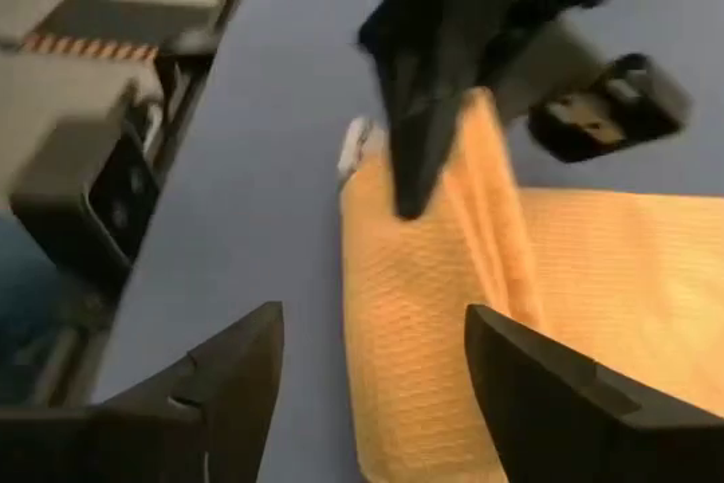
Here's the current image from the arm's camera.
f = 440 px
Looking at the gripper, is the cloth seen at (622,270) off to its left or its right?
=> right
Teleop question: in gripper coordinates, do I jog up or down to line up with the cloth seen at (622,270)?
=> down
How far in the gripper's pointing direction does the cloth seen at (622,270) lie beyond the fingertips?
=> 80 mm
